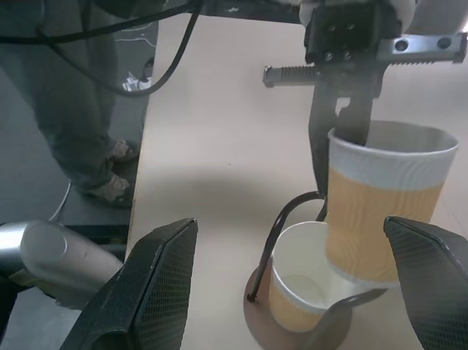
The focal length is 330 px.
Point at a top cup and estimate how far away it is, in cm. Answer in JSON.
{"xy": [393, 177], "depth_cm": 15.5}
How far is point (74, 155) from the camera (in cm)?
96.1
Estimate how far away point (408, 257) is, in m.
0.09
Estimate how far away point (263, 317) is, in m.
0.30
